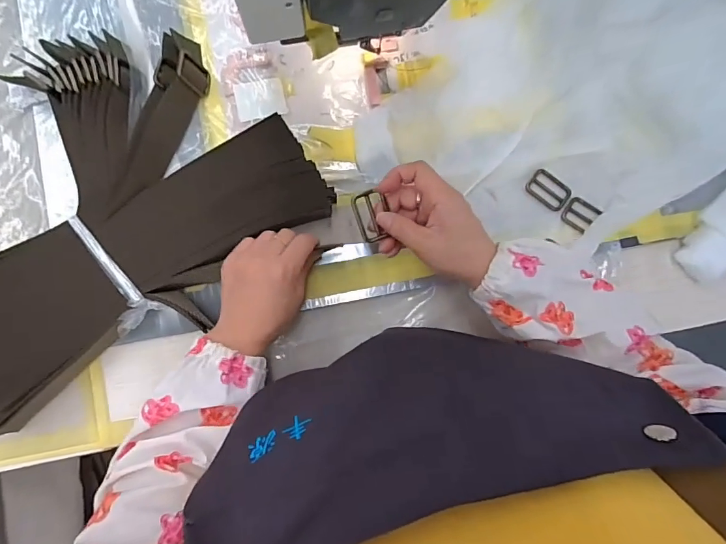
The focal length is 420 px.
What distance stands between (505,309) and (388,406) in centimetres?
14.3

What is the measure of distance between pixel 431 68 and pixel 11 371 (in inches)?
19.73

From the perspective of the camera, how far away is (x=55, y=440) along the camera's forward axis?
40.6cm

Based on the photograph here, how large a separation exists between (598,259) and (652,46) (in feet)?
0.68

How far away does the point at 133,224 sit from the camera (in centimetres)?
37.8

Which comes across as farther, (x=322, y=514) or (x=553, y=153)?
(x=553, y=153)

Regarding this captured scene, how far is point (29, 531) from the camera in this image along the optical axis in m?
0.61

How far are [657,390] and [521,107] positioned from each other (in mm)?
302

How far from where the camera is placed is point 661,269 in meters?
0.46

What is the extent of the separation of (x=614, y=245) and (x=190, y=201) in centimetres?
43.0

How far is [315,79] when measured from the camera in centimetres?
43.5

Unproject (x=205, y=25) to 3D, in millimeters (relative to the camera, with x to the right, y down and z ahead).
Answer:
(-164, -256, 426)

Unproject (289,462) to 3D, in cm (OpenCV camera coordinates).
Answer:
(-3.8, 9.9, 21.4)

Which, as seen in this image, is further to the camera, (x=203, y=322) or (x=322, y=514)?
(x=203, y=322)

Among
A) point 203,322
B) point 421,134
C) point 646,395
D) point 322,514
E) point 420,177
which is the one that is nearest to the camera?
point 322,514

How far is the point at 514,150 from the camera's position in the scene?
1.411 feet

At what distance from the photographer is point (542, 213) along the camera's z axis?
17.30 inches

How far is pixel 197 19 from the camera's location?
425 mm

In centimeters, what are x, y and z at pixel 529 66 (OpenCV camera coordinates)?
(17.1, -21.2, 43.5)

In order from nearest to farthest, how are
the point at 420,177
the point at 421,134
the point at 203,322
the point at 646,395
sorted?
1. the point at 646,395
2. the point at 420,177
3. the point at 203,322
4. the point at 421,134

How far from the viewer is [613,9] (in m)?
0.42

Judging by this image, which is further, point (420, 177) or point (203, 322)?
point (203, 322)

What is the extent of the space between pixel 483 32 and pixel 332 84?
16.8cm
